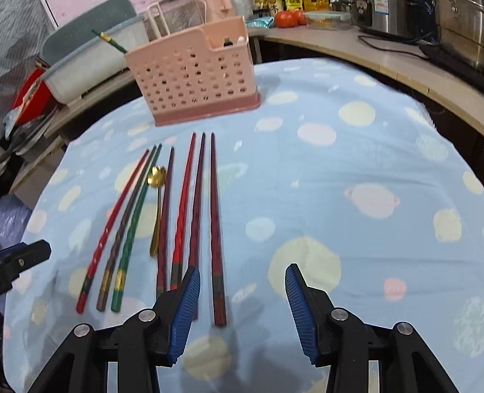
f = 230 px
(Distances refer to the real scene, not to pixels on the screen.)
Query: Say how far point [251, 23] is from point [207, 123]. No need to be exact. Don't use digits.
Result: seventy-six centimetres
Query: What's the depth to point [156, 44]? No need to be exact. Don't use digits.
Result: twenty-five centimetres
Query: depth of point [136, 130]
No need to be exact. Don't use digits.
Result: thirty-eight centimetres
